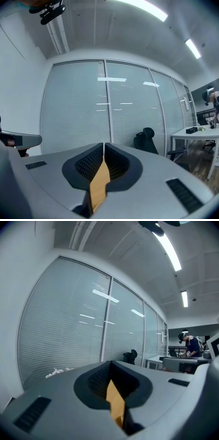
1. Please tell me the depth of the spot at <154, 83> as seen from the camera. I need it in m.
1.247 meters.
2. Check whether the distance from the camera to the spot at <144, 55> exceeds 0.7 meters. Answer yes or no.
Yes.
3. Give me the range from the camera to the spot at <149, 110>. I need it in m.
1.052 meters.
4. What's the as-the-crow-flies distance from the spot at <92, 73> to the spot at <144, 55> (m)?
1.725 meters.
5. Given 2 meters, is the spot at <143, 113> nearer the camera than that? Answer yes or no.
Yes.
